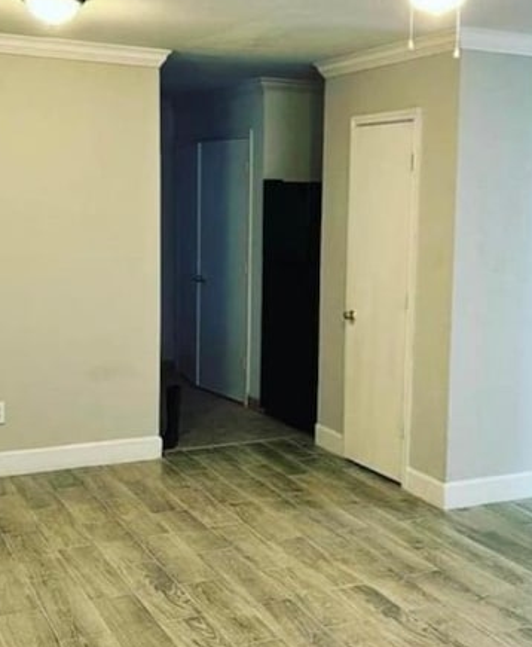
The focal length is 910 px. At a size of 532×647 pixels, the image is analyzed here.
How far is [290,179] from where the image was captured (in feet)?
22.0

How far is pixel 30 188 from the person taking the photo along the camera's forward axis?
5118 mm

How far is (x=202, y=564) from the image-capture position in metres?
3.98

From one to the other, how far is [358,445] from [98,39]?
8.98 feet

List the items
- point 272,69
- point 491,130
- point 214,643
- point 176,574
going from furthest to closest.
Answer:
point 272,69, point 491,130, point 176,574, point 214,643

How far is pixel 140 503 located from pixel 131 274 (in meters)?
1.41

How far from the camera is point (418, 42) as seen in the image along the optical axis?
4627mm

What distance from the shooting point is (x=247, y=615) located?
3493 millimetres

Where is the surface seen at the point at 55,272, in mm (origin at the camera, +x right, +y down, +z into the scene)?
(-1191, -287, 5240)

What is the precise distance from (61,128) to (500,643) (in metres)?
3.54

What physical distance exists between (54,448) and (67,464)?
0.13m

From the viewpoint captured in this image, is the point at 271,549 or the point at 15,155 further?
the point at 15,155

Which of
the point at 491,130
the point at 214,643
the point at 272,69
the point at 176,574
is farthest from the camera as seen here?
the point at 272,69

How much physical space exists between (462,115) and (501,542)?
208 centimetres

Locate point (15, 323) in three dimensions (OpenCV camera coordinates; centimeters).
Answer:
(-140, 0, 517)

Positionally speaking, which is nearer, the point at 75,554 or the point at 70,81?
the point at 75,554

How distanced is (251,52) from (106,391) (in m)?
2.16

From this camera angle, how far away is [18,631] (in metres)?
3.35

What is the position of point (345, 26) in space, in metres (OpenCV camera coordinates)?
(0.38, -1.41, 4.32)

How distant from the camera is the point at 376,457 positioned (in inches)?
208

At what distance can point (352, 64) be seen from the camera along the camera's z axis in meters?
5.25

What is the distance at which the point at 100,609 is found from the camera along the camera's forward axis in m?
3.54

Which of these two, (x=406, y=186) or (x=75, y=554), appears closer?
(x=75, y=554)
